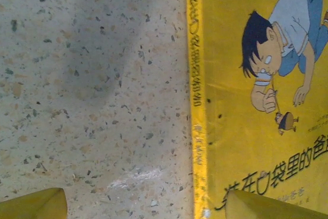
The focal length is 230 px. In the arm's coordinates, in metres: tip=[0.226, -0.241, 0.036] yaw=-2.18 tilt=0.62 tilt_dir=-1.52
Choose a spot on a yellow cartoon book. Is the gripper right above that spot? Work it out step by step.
Yellow cartoon book: pixel (261, 94)
Spot straight below the gripper: (120, 180)
Offset right in the picture ≈ 0.087 m
Offset up in the picture ≈ 0.043 m
Picture right, in the arm's axes = (cos(yaw), sin(yaw)) = (cos(-2.18), sin(-2.18)) = (-0.572, -0.820)
Picture up, in the arm's axes = (-sin(yaw), cos(yaw)) = (0.820, -0.572)
Move = offset right * picture right + offset up * picture up = 0.087 * (-0.572, -0.820) + 0.043 * (0.820, -0.572) = (-0.015, -0.096) m
Target = tip + move = (0.226, -0.241) + (-0.015, -0.096) = (0.211, -0.337) m
Distance to move = sqrt((-0.015)^2 + (-0.096)^2) = 0.097 m
Lined up (within 0.02 m)? 0.097 >= 0.02, so no
